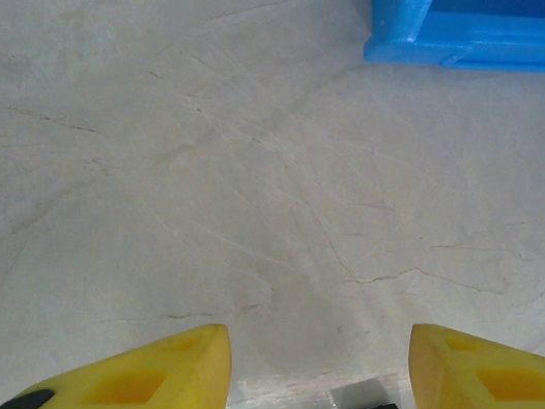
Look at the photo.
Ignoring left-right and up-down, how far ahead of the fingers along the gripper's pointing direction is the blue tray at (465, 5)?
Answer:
187 mm
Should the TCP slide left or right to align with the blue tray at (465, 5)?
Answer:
right
